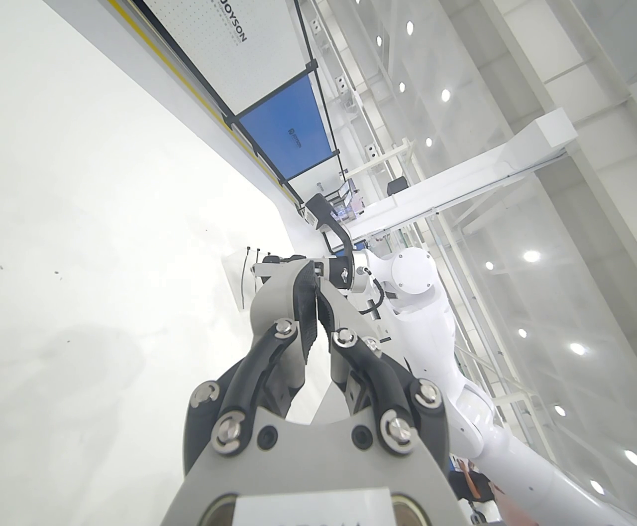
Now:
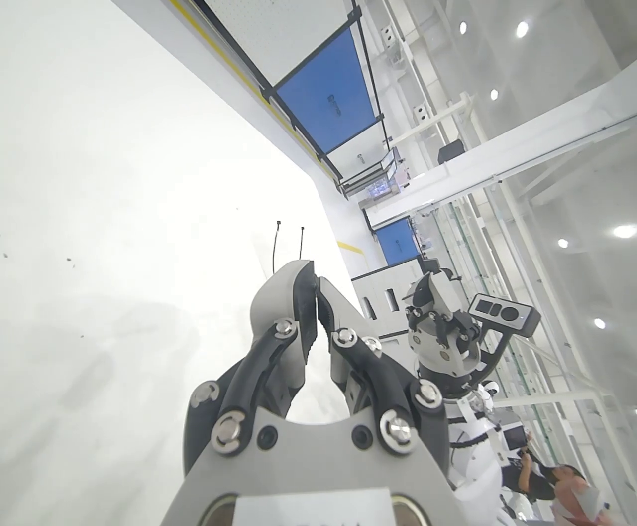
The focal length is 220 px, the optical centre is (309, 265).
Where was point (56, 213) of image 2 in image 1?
[45, 231]
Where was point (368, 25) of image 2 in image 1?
[324, 72]
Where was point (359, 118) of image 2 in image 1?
[317, 151]
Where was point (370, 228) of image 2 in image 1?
[330, 250]
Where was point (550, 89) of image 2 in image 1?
[468, 142]
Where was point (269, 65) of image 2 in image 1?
[232, 96]
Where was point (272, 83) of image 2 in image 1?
[235, 112]
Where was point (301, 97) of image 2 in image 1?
[266, 128]
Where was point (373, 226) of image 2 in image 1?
[333, 248]
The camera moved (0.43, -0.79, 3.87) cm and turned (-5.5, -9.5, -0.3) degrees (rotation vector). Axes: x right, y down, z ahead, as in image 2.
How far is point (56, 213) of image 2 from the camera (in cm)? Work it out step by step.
Same point in image 1: (45, 231)
Lens distortion: small
Corrected for the turn = (45, 231) rotated by (5.5, 9.5, 0.3) degrees = (116, 215)
Parallax in x = 116 - 56 = 60 px
Pixels from centre = 116 - 309 = -193 px
Depth = (focal length * move right - pixels from centre * move ahead) / parallax = (220 * 0.43 - (-193) * 3.87) / 60 = (94.6 - (-746.91)) / 60 = 841.51 / 60 = 14.0 cm
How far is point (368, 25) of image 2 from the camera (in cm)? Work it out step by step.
Same point in image 1: (324, 72)
Lens distortion: small
Corrected for the turn = (324, 72) rotated by (5.5, 9.5, 0.3) degrees = (366, 25)
Parallax in x = 366 - 368 = -2 px, too small to triangulate
Depth by eye: about 378.5 cm
